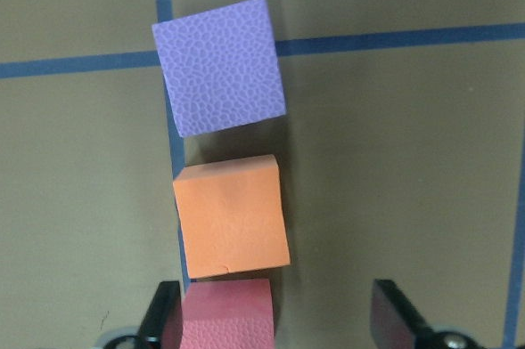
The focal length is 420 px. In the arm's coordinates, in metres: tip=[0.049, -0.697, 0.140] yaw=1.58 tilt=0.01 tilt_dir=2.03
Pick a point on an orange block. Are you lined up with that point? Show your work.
Orange block: pixel (228, 200)
Where the gripper would land: (269, 232)
Error right in the image ≈ -0.023 m
Error up in the image ≈ 0.019 m
Image right, in the arm's axes = (cos(yaw), sin(yaw)) = (cos(1.58), sin(1.58)) = (-0.009, 1.000)
Image up, in the arm's axes = (-sin(yaw), cos(yaw)) = (-1.000, -0.009)
Move = error right * image right + error up * image up = -0.023 * (-0.009, 1.000) + 0.019 * (-1.000, -0.009) = (-0.019, -0.023) m
Target = tip + move = (0.049, -0.697) + (-0.019, -0.023) = (0.030, -0.720) m
Distance to move = sqrt((-0.019)^2 + (-0.023)^2) = 0.030 m
Lined up (within 0.02 m)? 0.030 >= 0.02, so no
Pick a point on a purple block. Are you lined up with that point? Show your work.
Purple block: pixel (217, 53)
Where the gripper would land: (269, 232)
Error right in the image ≈ -0.026 m
Error up in the image ≈ 0.098 m
Image right, in the arm's axes = (cos(yaw), sin(yaw)) = (cos(1.58), sin(1.58)) = (-0.009, 1.000)
Image up, in the arm's axes = (-sin(yaw), cos(yaw)) = (-1.000, -0.009)
Move = error right * image right + error up * image up = -0.026 * (-0.009, 1.000) + 0.098 * (-1.000, -0.009) = (-0.098, -0.027) m
Target = tip + move = (0.049, -0.697) + (-0.098, -0.027) = (-0.049, -0.724) m
Distance to move = sqrt((-0.098)^2 + (-0.027)^2) = 0.102 m
Lined up (within 0.02 m)? 0.102 >= 0.02, so no
